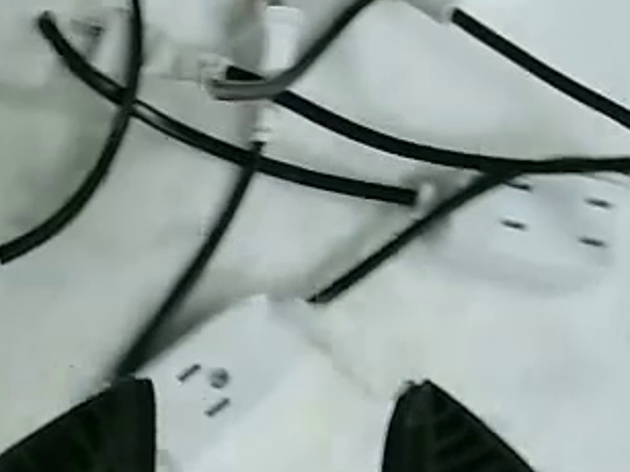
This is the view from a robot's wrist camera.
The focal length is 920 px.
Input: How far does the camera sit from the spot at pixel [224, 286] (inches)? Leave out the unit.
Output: 10.4
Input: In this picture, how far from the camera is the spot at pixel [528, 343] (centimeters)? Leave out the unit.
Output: 27.2
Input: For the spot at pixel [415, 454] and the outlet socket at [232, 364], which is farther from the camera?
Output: outlet socket at [232, 364]
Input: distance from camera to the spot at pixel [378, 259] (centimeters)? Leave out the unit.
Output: 26.0
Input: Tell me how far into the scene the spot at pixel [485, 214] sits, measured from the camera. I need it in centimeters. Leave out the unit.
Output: 26.1
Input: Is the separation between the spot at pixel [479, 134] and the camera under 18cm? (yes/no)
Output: No
